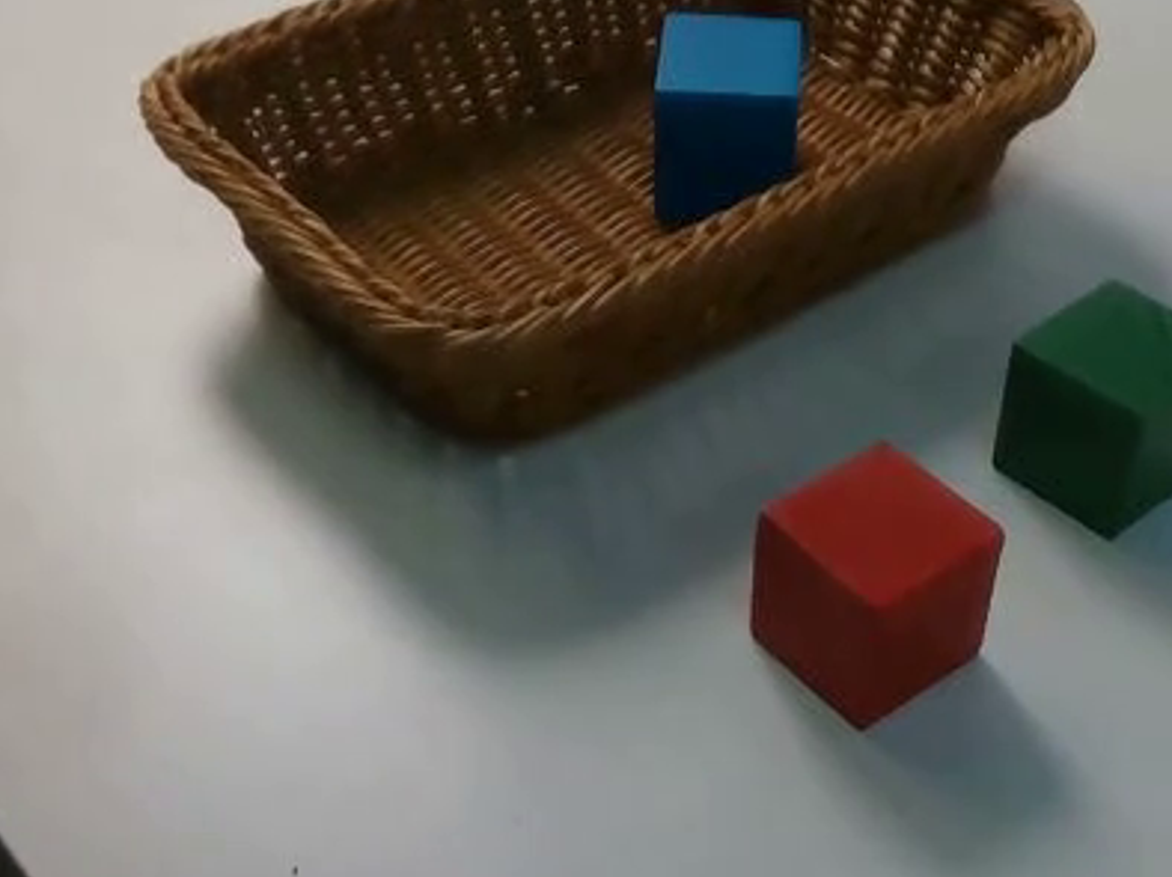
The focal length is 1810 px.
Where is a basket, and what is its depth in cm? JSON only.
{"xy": [438, 319], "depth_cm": 52.7}
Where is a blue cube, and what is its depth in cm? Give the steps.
Location: (730, 108)
Endpoints: (655, 118), (798, 118)
Size in the image = 798 − 655 = 143 px
Physical size ≈ 4.9 cm
Depth = focal length × physical size ÷ size in the image = 1810 × 4.9 ÷ 143 = 62.0 cm
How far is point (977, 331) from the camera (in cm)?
63.5
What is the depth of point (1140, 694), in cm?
52.2
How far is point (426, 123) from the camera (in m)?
0.68
